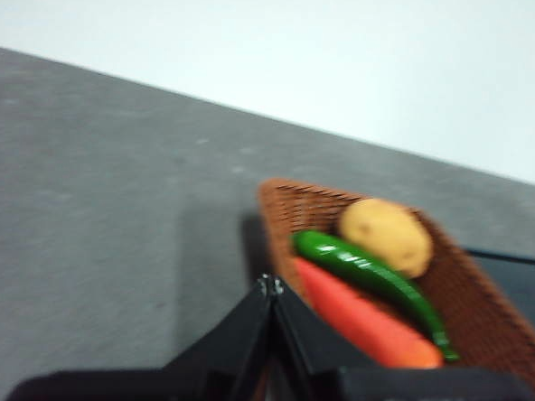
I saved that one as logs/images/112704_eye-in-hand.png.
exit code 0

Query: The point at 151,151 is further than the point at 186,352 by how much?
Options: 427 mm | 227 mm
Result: 427 mm
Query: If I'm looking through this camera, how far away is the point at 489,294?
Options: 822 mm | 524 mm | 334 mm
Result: 334 mm
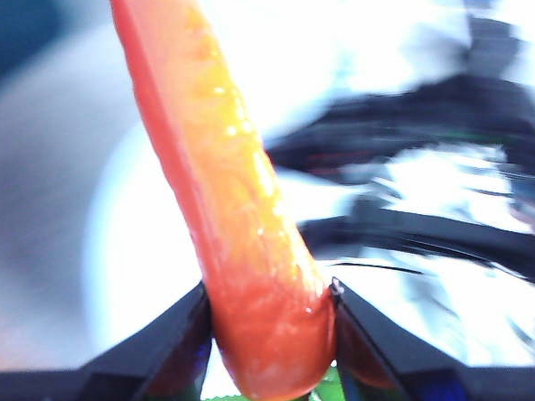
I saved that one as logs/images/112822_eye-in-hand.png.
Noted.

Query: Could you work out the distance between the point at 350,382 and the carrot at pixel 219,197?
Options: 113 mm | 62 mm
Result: 62 mm
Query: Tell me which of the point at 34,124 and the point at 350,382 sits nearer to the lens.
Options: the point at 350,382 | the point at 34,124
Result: the point at 350,382
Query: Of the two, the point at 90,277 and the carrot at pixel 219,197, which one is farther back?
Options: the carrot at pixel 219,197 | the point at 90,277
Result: the point at 90,277
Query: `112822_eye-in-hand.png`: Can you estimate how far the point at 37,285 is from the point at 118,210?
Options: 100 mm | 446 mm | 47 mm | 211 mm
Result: 100 mm
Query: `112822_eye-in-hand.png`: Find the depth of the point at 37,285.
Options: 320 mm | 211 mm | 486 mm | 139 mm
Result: 320 mm
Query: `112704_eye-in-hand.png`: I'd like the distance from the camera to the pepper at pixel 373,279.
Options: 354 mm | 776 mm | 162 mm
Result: 354 mm
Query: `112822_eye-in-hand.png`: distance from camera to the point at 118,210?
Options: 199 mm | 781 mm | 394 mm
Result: 394 mm
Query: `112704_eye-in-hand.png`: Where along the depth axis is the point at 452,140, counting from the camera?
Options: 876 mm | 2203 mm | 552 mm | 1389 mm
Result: 876 mm
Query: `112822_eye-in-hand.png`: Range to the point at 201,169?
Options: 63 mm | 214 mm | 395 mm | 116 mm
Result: 116 mm
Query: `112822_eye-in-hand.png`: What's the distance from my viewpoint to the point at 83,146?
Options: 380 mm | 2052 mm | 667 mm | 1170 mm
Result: 380 mm
